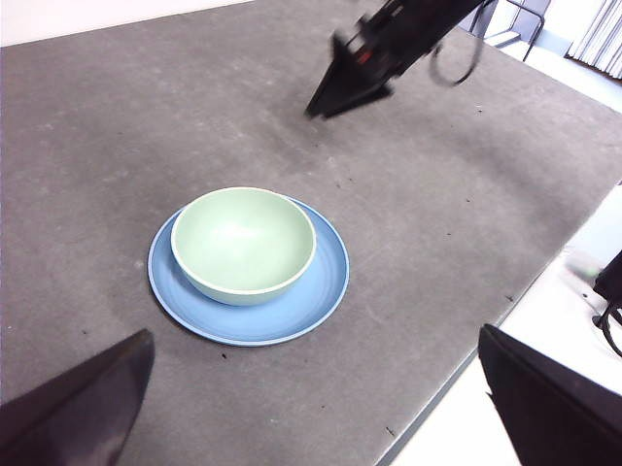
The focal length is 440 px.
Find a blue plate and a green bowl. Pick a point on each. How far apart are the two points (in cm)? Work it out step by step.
Blue plate: pixel (286, 317), depth ≈ 43.1 cm
Green bowl: pixel (243, 242), depth ≈ 48.2 cm
Gap across the image ≈ 8.9 cm
Depth gap = 48.2 - 43.1 = 5.1 cm
Total distance = √(gap across the image² + depth gap²) = √(8.9² + 5.1²) = 10.3 cm
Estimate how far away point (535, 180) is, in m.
0.67
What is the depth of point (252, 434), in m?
0.36
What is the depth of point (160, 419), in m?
0.35
